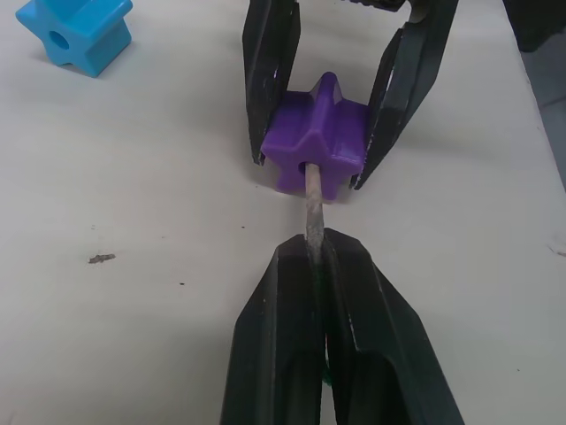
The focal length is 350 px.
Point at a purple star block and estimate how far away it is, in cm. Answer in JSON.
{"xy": [317, 127], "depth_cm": 10.0}
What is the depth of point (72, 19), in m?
0.128
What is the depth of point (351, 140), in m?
0.110
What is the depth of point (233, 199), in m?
0.119
